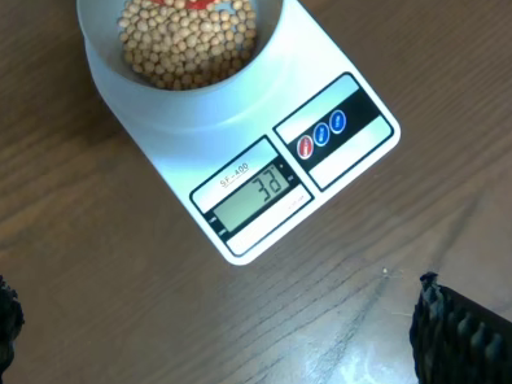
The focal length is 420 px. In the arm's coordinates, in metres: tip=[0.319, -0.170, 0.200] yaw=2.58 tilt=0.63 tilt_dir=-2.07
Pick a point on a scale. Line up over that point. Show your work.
Scale: pixel (257, 142)
Going straight down, the gripper lands at: (227, 260)
Offset right in the picture ≈ 0.019 m
Offset up in the picture ≈ 0.078 m
Picture right, in the arm's axes = (cos(yaw), sin(yaw)) = (cos(2.58), sin(2.58)) = (-0.846, 0.533)
Picture up, in the arm's axes = (-sin(yaw), cos(yaw)) = (-0.533, -0.846)
Move = offset right × picture right + offset up × picture up = 0.019 × (-0.846, 0.533) + 0.078 × (-0.533, -0.846) = (-0.058, -0.056) m
New position = tip + move = (0.319, -0.170) + (-0.058, -0.056) = (0.261, -0.226) m
Distance to move = √((-0.058)² + (-0.056)²) = 0.081 m
Already lined up (within 0.02 m)? 0.081 ≥ 0.02, so no
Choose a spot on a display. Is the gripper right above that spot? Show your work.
Display: pixel (268, 184)
Going straight down, the gripper lands at: (227, 260)
Offset right in the picture ≈ 0.027 m
Offset up in the picture ≈ 0.050 m
Picture right, in the arm's axes = (cos(yaw), sin(yaw)) = (cos(2.58), sin(2.58)) = (-0.846, 0.533)
Picture up, in the arm's axes = (-sin(yaw), cos(yaw)) = (-0.533, -0.846)
Move = offset right × picture right + offset up × picture up = 0.027 × (-0.846, 0.533) + 0.050 × (-0.533, -0.846) = (-0.049, -0.028) m
New position = tip + move = (0.319, -0.170) + (-0.049, -0.028) = (0.270, -0.198) m
Distance to move = √((-0.049)² + (-0.028)²) = 0.056 m
Lined up (within 0.02 m)? 0.056 ≥ 0.02, so no
